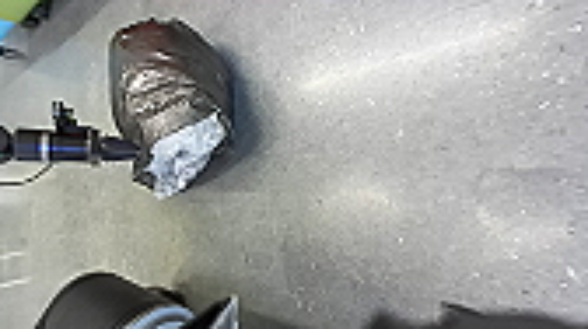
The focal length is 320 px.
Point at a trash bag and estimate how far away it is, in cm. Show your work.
Location: (176, 75)
Opposite edges: (118, 120), (228, 84)
Apparent size = √((228 - 118)² + (120 - 84)²) = 116 px
True size ≈ 21.5 cm
Depth = focal length × true size / apparent size = 320 × 21.5 / 116 = 59.3 cm
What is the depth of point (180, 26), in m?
0.608
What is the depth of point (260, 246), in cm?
63.8
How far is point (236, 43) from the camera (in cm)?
69.1
